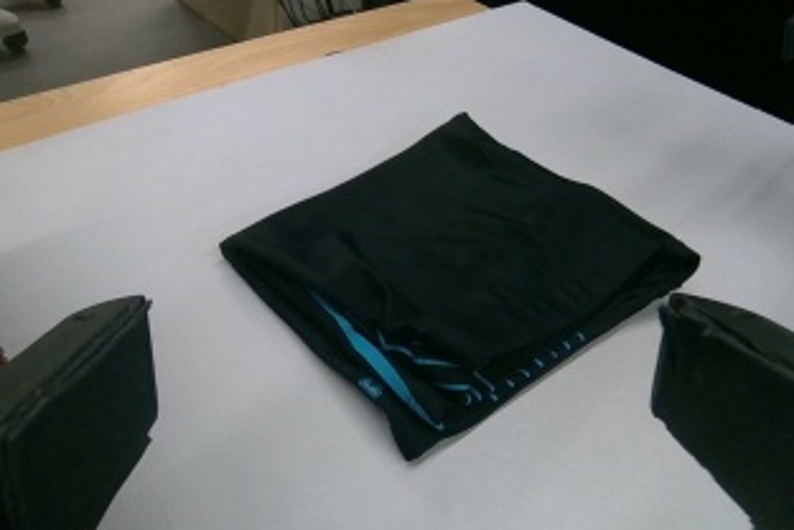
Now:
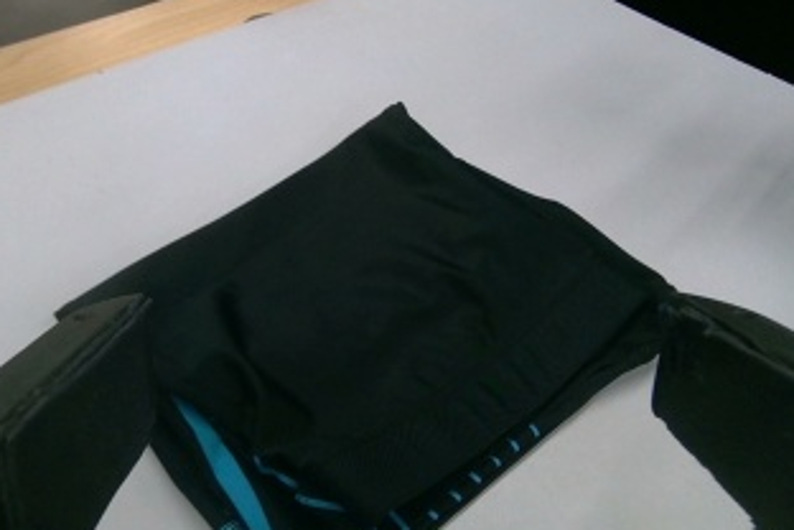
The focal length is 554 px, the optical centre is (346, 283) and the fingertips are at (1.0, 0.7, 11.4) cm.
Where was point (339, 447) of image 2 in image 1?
[446, 324]
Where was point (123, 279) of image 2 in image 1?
[265, 225]
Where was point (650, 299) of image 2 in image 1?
[662, 250]
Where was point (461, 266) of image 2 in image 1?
[521, 222]
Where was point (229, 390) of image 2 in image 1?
[363, 288]
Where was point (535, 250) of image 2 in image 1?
[575, 213]
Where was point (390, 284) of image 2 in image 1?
[469, 232]
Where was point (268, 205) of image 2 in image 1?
[369, 180]
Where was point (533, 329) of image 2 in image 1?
[577, 266]
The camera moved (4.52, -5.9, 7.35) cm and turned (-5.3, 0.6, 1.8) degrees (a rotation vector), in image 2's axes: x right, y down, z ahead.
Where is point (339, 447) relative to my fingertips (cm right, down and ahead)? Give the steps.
Match in image 1: (446, 324)
Lens distortion: small
Without the rotation = (446, 324) rotated by (5.3, -0.6, -1.8) degrees = (440, 270)
Disparity in y = 270 - 447 = -177 px
Pixels from centre = 270 - 283 = -13 px
Depth = (focal length · move down - pixels from centre · move ahead) / disparity = (554 · (-5.9) - (-13) · 7.35) / (-177) = (-3268.6 - (-95.55)) / (-177) = -3173.05 / (-177) = 17.9 cm
Right of the camera = (x - centre x) · depth / focal length = (339 - 346) · 17.9 / 554 = -0.2 cm
Down from the camera = (y - centre y) · depth / focal length = (447 - 283) · 17.9 / 554 = 5.3 cm
Offset = (right, down, depth) - fingertips = (-0.2, 5.3, 17.9) - (1.0, 0.7, 11.4) = (-1.2, 4.6, 6.5) cm
Is that point where the fingertips would close? no
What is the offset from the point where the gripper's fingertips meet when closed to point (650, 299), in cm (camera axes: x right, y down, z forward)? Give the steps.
Match in image 1: (662, 250)
Lens distortion: small
Without the rotation = (662, 250) rotated by (5.3, -0.6, -1.8) degrees = (656, 189)
Disparity in y = 189 - 299 = -110 px
Pixels from centre = 189 - 283 = -94 px
Depth = (focal length · move down - pixels from centre · move ahead) / disparity = (554 · (-5.9) - (-94) · 7.35) / (-110) = (-3268.6 - (-690.9)) / (-110) = -2577.7 / (-110) = 23.4 cm
Right of the camera = (x - centre x) · depth / focal length = (650 - 346) · 23.4 / 554 = 12.8 cm
Down from the camera = (y - centre y) · depth / focal length = (299 - 283) · 23.4 / 554 = 0.7 cm
Offset = (right, down, depth) - fingertips = (12.8, 0.7, 23.4) - (1.0, 0.7, 11.4) = (11.8, 0.0, 12.0) cm
Is that point where the fingertips would close? no
